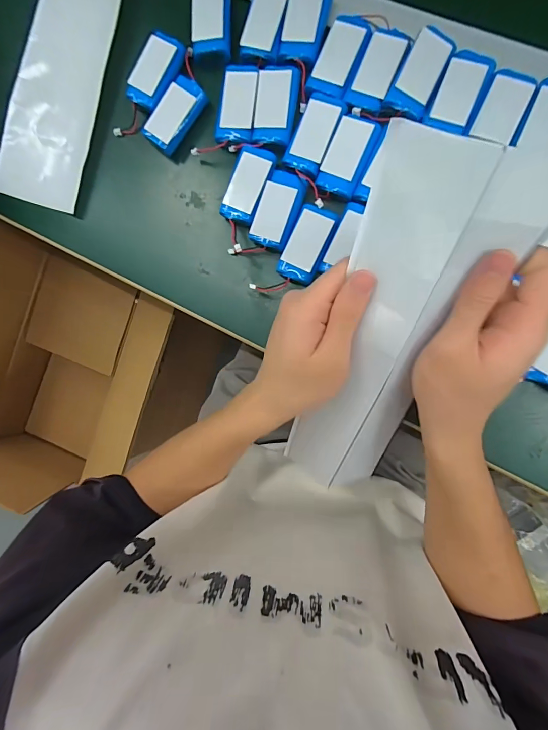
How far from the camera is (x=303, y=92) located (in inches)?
12.80

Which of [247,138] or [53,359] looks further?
[53,359]

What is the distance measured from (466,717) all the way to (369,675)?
0.061 metres

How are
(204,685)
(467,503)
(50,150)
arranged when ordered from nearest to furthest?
(204,685) → (467,503) → (50,150)

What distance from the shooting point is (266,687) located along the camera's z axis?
0.187m

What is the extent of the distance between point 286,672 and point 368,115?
1.373 feet

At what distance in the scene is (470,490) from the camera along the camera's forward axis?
0.867ft

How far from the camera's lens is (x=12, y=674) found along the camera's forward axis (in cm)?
16.9

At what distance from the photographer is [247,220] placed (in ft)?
1.096

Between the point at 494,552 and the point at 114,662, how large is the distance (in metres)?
0.279

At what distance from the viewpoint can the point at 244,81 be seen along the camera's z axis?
32.5 cm

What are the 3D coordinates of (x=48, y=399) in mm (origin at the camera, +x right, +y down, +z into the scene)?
(-475, 73, 743)

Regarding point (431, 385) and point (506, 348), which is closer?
point (506, 348)

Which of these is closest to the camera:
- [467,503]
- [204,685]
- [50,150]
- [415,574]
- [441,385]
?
[204,685]

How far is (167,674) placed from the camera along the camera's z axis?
0.184 m

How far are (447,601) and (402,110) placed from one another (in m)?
0.414

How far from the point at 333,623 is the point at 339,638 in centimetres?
1.1

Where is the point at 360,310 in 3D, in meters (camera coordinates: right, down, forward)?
(0.056, -0.035, 0.229)

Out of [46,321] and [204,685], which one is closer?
[204,685]

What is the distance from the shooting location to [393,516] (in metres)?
0.424

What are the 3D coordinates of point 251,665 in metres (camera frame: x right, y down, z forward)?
(-0.013, 0.168, 0.197)

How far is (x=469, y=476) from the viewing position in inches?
10.30

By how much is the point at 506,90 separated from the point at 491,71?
2.1cm
